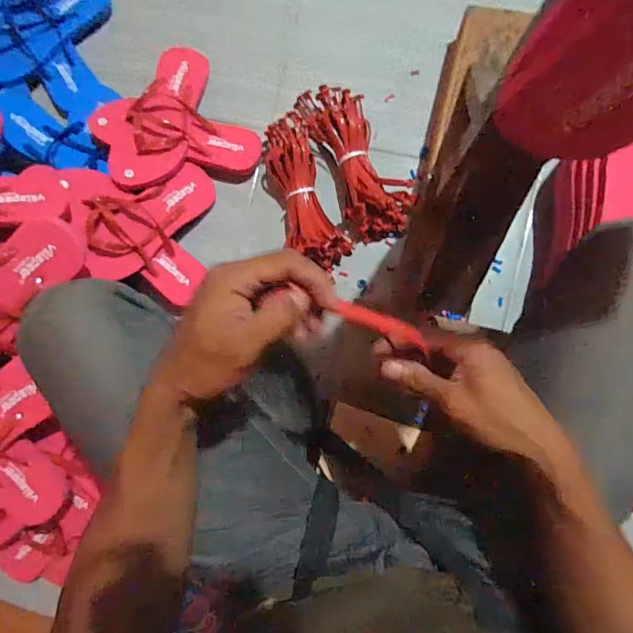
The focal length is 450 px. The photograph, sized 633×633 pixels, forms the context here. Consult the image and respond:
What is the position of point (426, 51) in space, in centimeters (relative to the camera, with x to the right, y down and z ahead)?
(15.9, -38.4, 67.1)

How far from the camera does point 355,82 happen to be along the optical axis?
69.4 cm

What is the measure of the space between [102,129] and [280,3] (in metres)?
0.32

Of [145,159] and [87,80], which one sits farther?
[87,80]

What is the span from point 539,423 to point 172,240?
1.689 feet

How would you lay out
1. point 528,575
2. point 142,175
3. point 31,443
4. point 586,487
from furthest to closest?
point 142,175 > point 31,443 > point 528,575 > point 586,487

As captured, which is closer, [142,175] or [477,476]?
[477,476]

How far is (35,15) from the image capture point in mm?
696

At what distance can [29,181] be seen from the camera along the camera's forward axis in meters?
0.55

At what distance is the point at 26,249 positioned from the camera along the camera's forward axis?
503mm

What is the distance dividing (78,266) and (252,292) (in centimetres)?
40.2

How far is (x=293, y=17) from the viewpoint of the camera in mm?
665

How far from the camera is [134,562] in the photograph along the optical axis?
26.7cm

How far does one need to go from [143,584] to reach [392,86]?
69.2cm

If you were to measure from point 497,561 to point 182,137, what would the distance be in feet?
2.06

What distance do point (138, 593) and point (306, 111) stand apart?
60.0 cm

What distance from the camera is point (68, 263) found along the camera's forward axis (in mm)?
540

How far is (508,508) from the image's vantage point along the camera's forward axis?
1.236 feet

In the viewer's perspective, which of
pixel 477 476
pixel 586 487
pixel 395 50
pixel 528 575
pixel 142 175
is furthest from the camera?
pixel 395 50

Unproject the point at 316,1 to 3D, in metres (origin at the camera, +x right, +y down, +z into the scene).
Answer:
(-0.001, -0.452, 0.659)

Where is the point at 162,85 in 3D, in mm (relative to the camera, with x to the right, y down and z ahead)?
(-225, -338, 660)

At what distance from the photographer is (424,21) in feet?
2.17

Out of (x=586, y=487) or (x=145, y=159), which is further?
(x=145, y=159)
